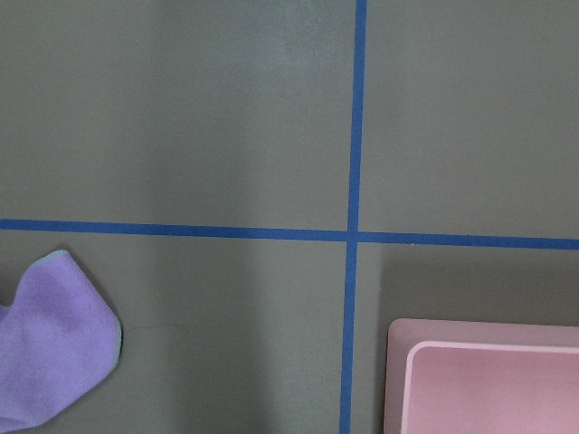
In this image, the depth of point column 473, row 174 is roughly 392 millimeters.
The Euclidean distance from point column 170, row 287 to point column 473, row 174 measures 305 millimeters.
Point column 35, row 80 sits 400 millimeters from the camera.
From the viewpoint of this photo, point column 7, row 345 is 385 millimeters away.
